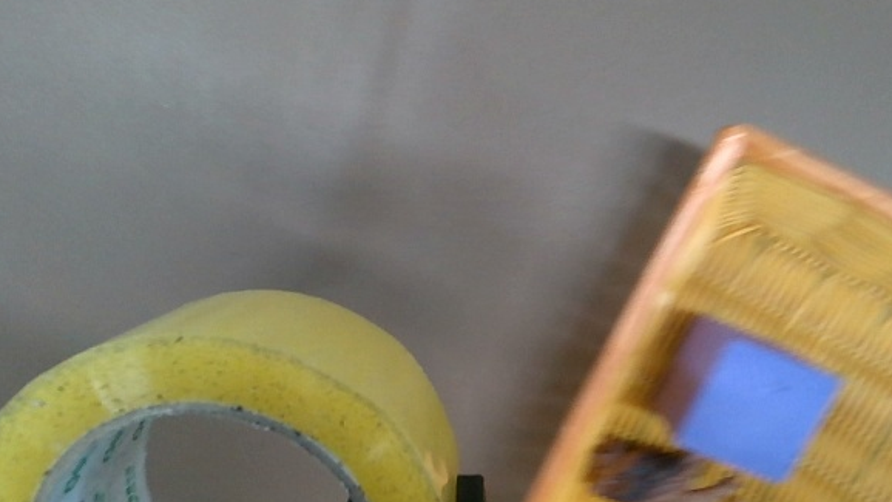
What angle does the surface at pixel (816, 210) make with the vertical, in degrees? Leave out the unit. 22
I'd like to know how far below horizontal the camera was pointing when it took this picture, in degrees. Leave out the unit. 80
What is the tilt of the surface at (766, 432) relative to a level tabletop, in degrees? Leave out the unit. 6
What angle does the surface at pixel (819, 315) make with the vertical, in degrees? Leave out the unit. 86
